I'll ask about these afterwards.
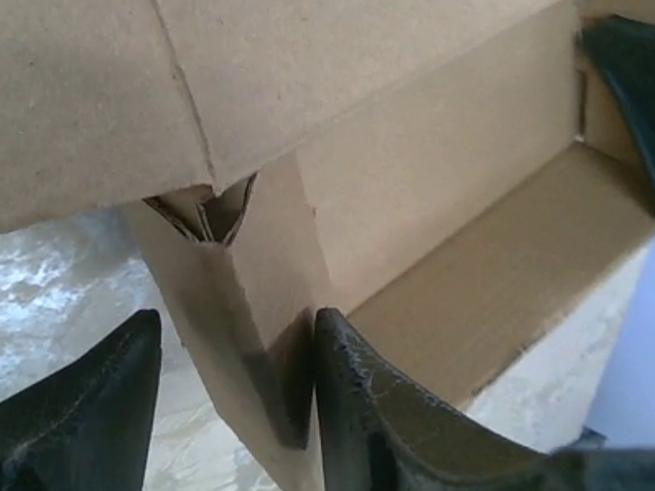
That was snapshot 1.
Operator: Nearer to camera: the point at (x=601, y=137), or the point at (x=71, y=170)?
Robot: point at (x=71, y=170)
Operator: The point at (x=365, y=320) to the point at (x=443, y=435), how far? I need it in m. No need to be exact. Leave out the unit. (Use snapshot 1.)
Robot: 0.13
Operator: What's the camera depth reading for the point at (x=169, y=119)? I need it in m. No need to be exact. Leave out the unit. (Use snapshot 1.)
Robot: 0.09
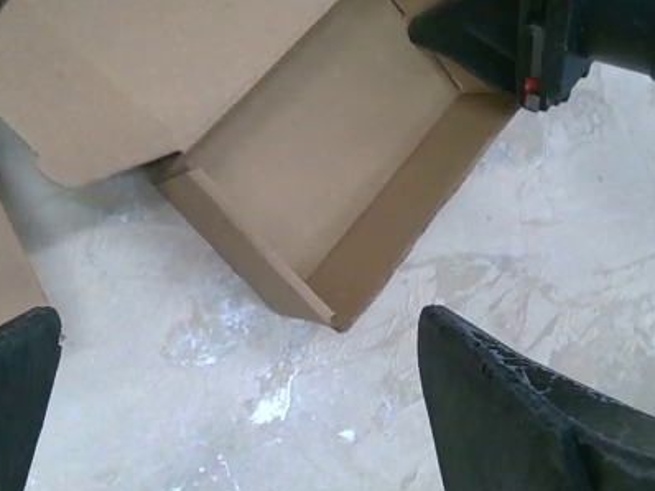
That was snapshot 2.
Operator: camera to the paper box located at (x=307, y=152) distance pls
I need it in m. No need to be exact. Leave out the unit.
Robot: 0.33
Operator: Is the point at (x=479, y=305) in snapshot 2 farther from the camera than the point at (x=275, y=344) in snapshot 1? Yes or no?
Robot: Yes
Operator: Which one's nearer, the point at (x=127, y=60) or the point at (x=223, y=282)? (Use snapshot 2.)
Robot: point at (x=127, y=60)
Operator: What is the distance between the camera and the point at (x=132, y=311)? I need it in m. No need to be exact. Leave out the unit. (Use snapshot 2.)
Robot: 0.29
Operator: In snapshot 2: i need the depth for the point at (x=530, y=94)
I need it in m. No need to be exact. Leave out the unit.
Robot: 0.31
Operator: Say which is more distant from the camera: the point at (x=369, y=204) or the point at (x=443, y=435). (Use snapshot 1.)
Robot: point at (x=369, y=204)
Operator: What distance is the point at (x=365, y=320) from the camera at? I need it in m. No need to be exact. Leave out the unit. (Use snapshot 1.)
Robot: 0.21
